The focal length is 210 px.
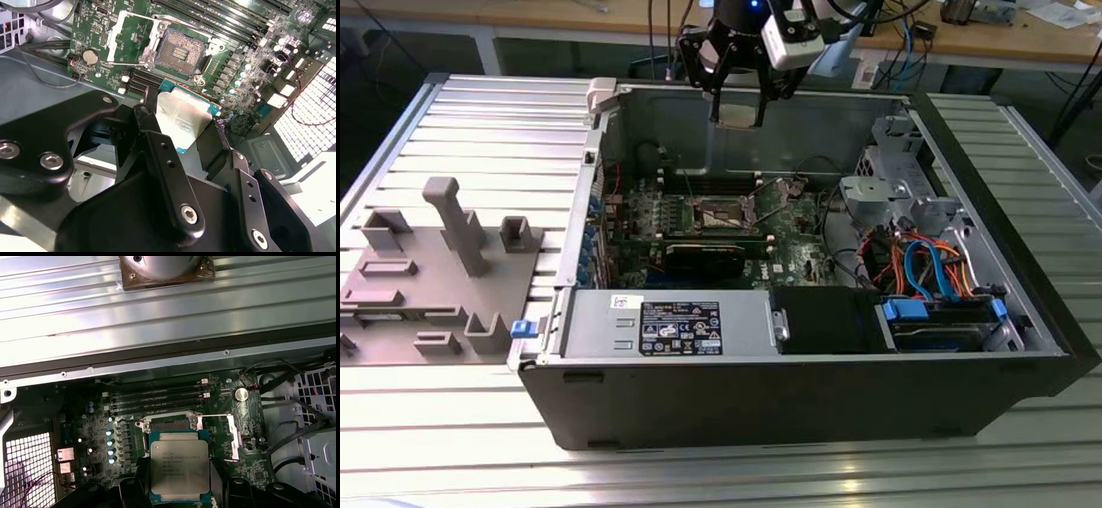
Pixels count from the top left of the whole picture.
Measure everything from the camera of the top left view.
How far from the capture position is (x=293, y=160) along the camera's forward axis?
0.825 ft

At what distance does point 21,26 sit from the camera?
26.9cm

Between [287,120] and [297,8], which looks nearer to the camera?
[297,8]

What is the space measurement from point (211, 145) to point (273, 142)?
0.193 m

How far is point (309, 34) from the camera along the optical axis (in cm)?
26.4

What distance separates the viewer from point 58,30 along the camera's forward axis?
282mm

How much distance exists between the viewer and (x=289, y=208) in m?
0.093

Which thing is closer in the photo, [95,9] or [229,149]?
[229,149]

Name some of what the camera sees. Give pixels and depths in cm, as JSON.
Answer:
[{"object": "motherboard", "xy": [246, 62], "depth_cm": 28.6}, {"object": "cpu cover", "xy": [128, 33], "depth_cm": 27.0}]

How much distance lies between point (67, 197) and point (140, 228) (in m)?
0.024

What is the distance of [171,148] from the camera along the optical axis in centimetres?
8.8

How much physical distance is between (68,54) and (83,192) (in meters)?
0.254

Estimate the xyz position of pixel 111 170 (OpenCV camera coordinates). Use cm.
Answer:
(-5.6, 4.6, 20.8)

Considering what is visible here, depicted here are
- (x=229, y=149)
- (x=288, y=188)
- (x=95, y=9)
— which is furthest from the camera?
(x=95, y=9)

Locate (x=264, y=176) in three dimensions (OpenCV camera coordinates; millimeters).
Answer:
(51, 27, 108)

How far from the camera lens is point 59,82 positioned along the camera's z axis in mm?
284

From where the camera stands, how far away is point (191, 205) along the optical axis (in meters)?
0.065

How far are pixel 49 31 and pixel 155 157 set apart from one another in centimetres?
29.9
